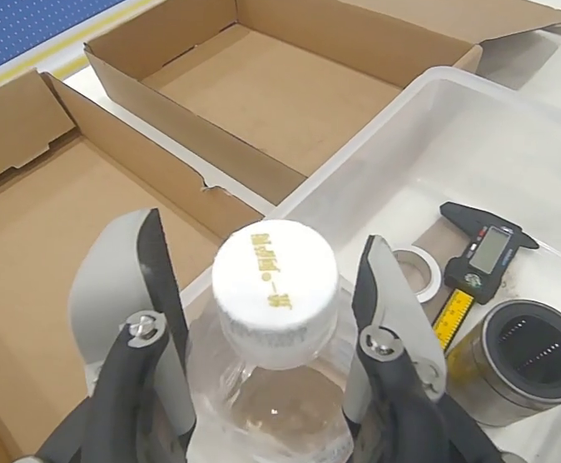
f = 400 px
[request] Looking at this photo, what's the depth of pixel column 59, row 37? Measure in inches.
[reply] 84.0 inches
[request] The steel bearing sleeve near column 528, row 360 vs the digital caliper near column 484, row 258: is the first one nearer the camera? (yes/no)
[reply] Yes
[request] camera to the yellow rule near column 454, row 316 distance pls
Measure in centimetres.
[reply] 26.1 centimetres
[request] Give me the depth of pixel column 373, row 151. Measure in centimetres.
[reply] 26.0 centimetres
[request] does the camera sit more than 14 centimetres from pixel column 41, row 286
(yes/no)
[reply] Yes
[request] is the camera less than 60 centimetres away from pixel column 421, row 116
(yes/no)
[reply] Yes
